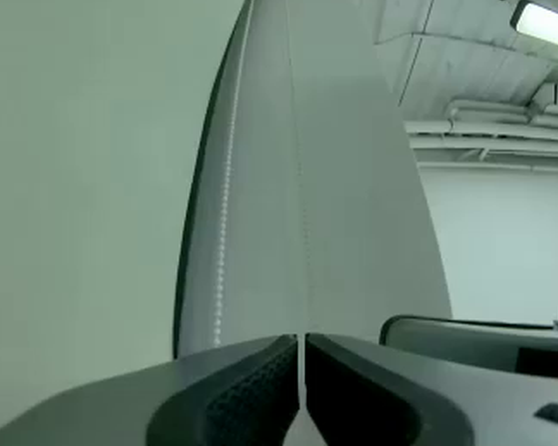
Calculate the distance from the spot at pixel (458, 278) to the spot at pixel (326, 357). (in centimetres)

About 227.1 centimetres apart.

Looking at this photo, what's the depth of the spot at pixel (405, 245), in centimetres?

Somewhere near 22.5 centimetres.

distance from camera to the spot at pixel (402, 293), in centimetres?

The spot at pixel (402, 293) sits about 21.0 centimetres away.

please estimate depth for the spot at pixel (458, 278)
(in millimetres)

Around 1805 millimetres.

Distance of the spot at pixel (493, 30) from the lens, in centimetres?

Looks like 128.9 centimetres.

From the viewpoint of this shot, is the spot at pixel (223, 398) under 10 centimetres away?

Yes

